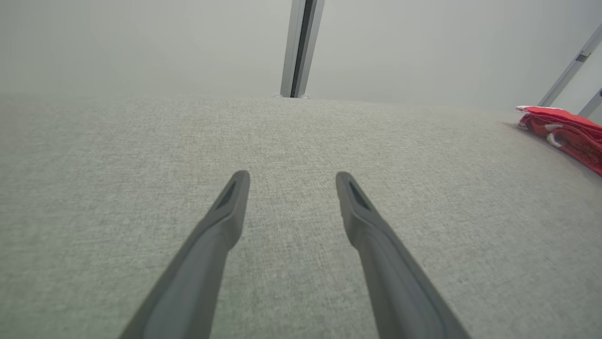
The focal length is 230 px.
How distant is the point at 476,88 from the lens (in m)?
0.751

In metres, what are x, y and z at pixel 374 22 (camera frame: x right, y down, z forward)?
(0.178, -0.336, 0.540)

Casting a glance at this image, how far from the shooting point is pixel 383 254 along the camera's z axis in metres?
0.067

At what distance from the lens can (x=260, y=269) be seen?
10.8 centimetres

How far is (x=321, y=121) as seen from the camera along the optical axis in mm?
243

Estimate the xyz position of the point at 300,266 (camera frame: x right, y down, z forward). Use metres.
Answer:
(0.000, 0.051, 0.112)

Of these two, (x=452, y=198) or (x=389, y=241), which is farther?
(x=452, y=198)

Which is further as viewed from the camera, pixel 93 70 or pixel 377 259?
pixel 93 70

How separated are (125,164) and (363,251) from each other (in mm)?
156

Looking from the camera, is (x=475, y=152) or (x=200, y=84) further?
(x=200, y=84)

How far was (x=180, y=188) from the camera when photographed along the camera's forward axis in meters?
0.138

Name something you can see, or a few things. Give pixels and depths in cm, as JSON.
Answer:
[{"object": "post", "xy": [301, 47], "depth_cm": 55.1}]

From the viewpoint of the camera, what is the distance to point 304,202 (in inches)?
5.69

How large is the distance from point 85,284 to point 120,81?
1.732 feet

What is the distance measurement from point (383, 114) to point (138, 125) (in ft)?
0.854

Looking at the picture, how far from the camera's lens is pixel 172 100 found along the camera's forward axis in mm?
232

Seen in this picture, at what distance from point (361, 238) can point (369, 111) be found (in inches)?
9.43

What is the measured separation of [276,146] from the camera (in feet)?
0.619
